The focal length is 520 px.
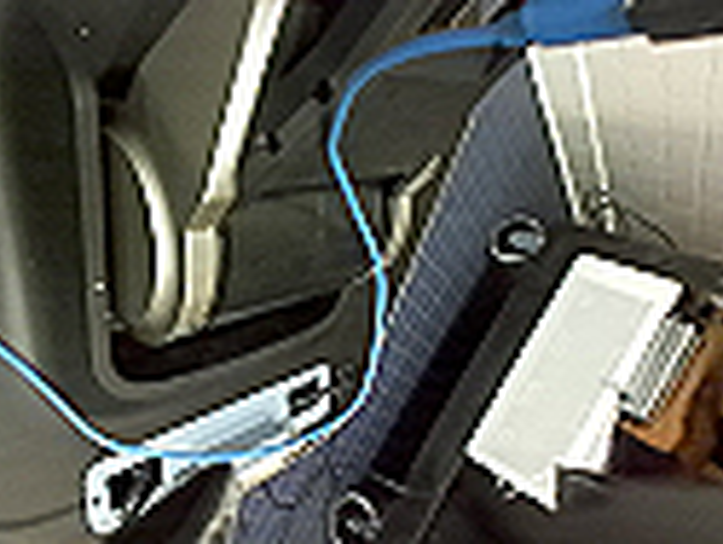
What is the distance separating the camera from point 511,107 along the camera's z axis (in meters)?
1.319

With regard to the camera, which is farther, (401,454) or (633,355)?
(401,454)

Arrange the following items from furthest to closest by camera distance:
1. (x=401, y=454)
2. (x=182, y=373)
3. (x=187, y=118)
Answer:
1. (x=401, y=454)
2. (x=182, y=373)
3. (x=187, y=118)

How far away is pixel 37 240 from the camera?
0.252 m

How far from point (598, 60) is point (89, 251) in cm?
125.3

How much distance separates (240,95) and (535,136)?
4.527 ft

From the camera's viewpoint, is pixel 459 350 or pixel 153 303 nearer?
pixel 153 303

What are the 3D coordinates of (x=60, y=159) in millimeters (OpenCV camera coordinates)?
(-146, -55, 238)

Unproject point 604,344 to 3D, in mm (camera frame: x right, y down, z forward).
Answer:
(525, 159, 1184)

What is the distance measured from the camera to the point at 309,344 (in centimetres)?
44.0

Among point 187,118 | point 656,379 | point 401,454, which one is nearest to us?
point 187,118

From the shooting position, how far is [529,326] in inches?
49.95

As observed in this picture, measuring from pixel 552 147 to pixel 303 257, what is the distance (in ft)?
4.665

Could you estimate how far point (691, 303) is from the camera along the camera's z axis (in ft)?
4.021

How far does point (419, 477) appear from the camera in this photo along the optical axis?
1.195 m

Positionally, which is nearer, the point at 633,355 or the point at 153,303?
the point at 153,303

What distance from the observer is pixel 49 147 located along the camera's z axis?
0.237 metres

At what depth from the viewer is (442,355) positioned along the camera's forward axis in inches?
58.30

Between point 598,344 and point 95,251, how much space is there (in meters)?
1.155

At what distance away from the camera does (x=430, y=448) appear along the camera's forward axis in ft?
4.004

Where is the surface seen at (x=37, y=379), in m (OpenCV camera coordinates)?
(-0.178, 0.059, 0.266)

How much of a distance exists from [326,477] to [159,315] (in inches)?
43.55

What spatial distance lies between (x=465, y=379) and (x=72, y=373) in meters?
1.087
